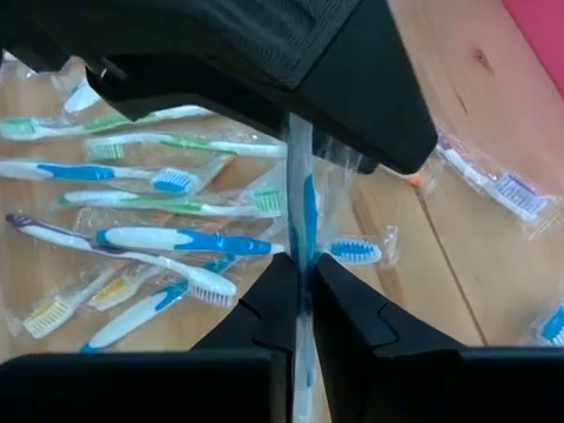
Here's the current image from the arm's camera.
- Which lies at the greater depth: the toothbrush at <301, 200> or point <150, 267>?
- Point <150, 267>
- Say which is nearer to the lens: point <550, 72> or the handle at <302, 253>.
- The handle at <302, 253>
- How far from the camera would you say point <155, 116> is?
- 28.5 cm
- Which object, point <351, 309> or point <217, 253>, has more distance to the camera?
- Point <217, 253>
- Give me the depth of point <456, 201>.
- 25.1 cm
- Judging from the image, how far is the handle at <302, 253> from the toothbrush at <301, 200>?
- 1.3 cm
- Now find how far point <150, 267> is from point <456, 201>.
- 20.4 cm
